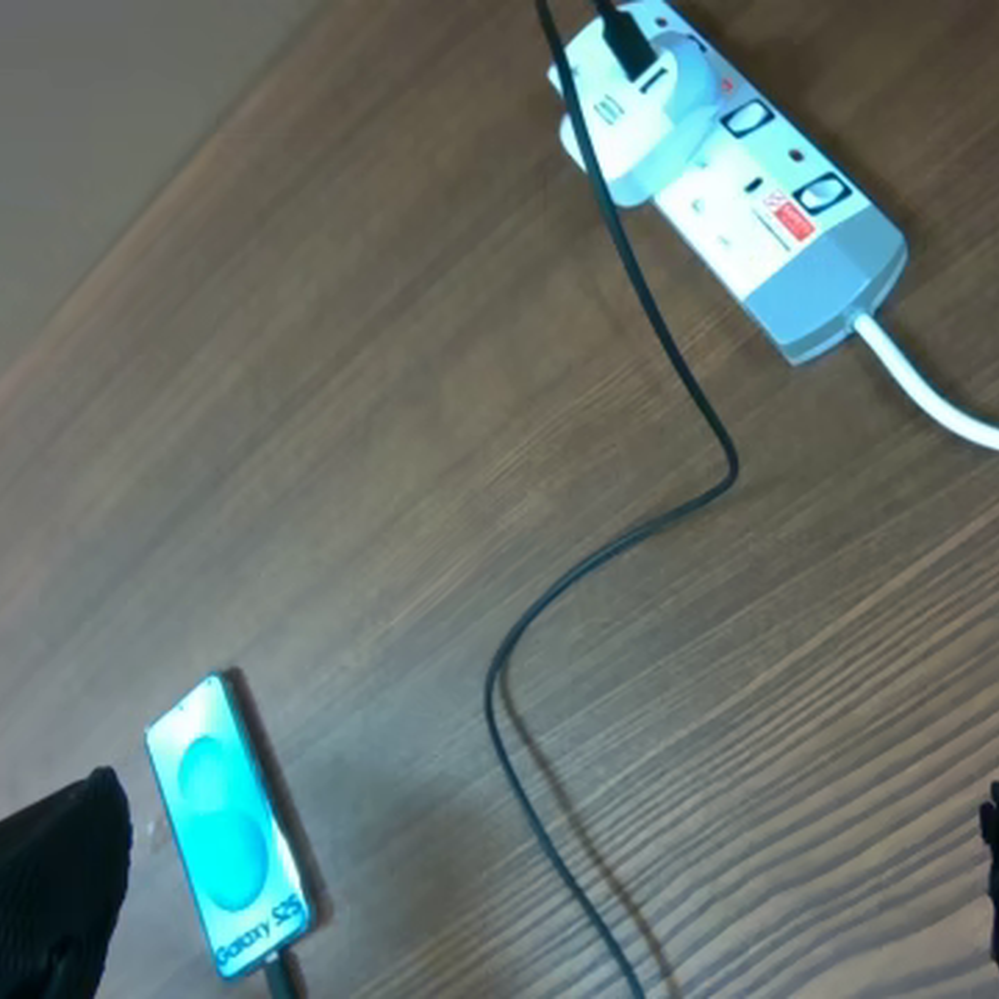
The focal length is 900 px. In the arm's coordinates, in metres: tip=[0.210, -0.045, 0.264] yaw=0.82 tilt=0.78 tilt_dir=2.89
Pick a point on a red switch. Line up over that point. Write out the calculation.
Red switch: pixel (822, 190)
Spot straight below the gripper: (885, 748)
Offset right in the picture ≈ -0.006 m
Offset up in the picture ≈ 0.224 m
Picture right, in the arm's axes = (cos(yaw), sin(yaw)) = (cos(0.82), sin(0.82)) = (0.682, 0.731)
Picture up, in the arm's axes = (-sin(yaw), cos(yaw)) = (-0.731, 0.682)
Move = offset right × picture right + offset up × picture up = -0.006 × (0.682, 0.731) + 0.224 × (-0.731, 0.682) = (-0.168, 0.148) m
Target = tip + move = (0.210, -0.045) + (-0.168, 0.148) = (0.042, 0.103) m
Distance to move = √((-0.168)² + 0.148²) = 0.224 m
Lined up before moving (within 0.02 m)? 0.224 ≥ 0.02, so no
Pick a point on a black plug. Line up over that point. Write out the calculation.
Black plug: pixel (642, 43)
Spot straight below the gripper: (885, 748)
Offset right in the picture ≈ -0.066 m
Offset up in the picture ≈ 0.283 m
Picture right, in the arm's axes = (cos(yaw), sin(yaw)) = (cos(0.82), sin(0.82)) = (0.682, 0.731)
Picture up, in the arm's axes = (-sin(yaw), cos(yaw)) = (-0.731, 0.682)
Move = offset right × picture right + offset up × picture up = -0.066 × (0.682, 0.731) + 0.283 × (-0.731, 0.682) = (-0.252, 0.145) m
Target = tip + move = (0.210, -0.045) + (-0.252, 0.145) = (-0.042, 0.100) m
Distance to move = √((-0.252)² + 0.145²) = 0.291 m
Lined up before moving (within 0.02 m)? 0.291 ≥ 0.02, so no
